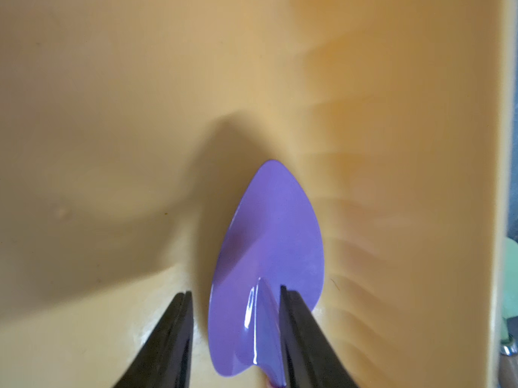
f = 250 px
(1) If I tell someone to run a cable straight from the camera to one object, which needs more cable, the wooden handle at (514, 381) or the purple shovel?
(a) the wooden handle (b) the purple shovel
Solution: (a) the wooden handle
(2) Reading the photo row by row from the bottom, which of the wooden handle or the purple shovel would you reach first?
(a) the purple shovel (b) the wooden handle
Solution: (b) the wooden handle
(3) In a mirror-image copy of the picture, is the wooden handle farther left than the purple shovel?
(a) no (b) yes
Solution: (b) yes
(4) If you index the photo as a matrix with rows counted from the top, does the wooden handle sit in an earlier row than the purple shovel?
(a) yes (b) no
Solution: (b) no
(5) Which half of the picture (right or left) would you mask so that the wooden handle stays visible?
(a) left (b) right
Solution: (a) left
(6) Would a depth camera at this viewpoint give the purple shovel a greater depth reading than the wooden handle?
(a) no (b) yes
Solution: (a) no
